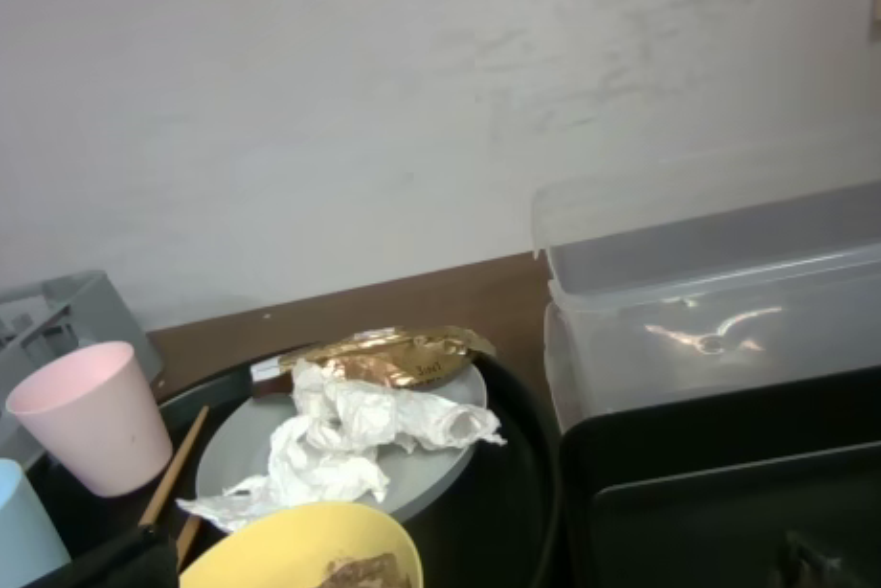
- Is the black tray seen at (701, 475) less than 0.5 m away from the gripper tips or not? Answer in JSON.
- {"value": true}
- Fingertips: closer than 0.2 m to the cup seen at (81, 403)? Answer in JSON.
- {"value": false}
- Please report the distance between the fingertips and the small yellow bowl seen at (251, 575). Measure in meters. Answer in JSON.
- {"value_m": 0.232}
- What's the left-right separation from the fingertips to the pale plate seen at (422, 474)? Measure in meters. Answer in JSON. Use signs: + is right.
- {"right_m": -0.029}
